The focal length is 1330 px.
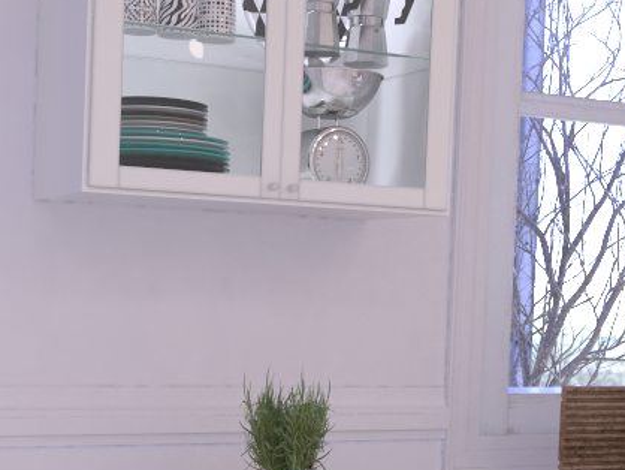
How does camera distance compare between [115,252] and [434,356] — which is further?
[434,356]

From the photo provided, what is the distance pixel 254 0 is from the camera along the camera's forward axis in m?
2.71

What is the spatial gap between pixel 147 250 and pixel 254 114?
0.49m

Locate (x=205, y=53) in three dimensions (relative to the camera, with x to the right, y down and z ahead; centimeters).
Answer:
(-21, -36, 266)

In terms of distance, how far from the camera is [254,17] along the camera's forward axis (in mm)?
2705

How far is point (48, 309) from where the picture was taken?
115 inches

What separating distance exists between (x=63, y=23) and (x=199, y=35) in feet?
0.96

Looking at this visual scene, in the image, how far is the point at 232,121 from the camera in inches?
105

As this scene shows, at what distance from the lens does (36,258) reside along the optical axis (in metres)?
2.90

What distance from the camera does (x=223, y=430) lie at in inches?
121

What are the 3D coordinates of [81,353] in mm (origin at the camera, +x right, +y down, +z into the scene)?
(-515, 265, 2942)

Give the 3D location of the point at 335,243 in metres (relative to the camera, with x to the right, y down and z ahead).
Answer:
(0.06, 0.02, 3.22)

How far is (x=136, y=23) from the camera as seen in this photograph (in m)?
2.60

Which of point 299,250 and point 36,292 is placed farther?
point 299,250

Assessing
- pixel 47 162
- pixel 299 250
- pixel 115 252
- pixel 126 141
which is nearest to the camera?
pixel 126 141

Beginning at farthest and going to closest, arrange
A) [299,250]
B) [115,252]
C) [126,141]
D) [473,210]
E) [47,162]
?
[473,210] > [299,250] > [115,252] > [47,162] > [126,141]

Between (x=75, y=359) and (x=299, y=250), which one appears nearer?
(x=75, y=359)

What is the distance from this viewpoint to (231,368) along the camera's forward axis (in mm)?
3095

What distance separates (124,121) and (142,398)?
0.72 metres

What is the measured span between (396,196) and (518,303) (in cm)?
329

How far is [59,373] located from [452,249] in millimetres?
1048

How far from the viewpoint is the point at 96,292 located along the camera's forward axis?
296 centimetres

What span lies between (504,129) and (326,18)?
2.83 ft
